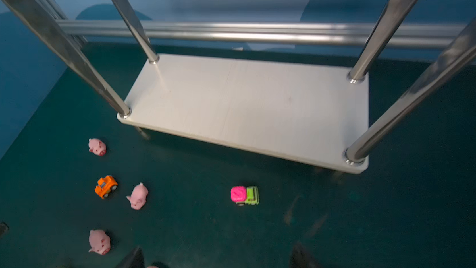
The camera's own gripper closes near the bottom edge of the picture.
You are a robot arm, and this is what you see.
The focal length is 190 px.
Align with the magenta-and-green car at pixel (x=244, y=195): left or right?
Hmm, right.
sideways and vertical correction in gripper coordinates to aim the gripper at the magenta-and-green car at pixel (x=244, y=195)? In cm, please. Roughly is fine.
Go 6 centimetres to the right and 15 centimetres down.
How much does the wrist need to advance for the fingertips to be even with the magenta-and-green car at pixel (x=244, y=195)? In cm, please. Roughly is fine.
21 centimetres from the fingertips.
